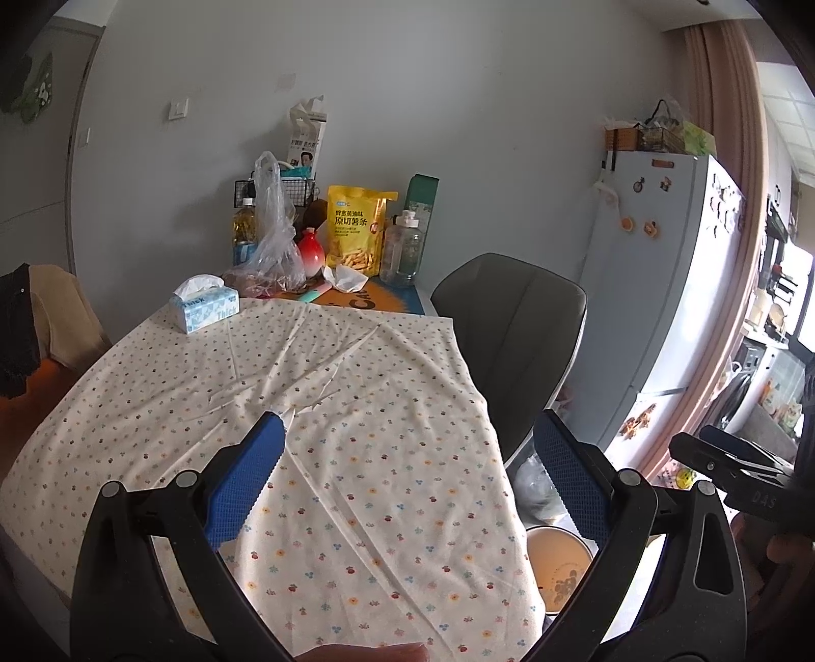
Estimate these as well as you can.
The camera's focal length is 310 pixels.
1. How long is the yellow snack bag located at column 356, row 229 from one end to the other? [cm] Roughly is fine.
My estimate is 25 cm.
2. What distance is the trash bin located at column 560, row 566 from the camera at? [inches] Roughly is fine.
About 21 in from the camera.
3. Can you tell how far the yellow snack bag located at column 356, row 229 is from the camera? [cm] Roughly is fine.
89 cm or so.
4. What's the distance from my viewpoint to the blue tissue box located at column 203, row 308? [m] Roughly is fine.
Its depth is about 0.52 m.
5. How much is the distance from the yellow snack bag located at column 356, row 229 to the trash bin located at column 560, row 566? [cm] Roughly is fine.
Close to 110 cm.
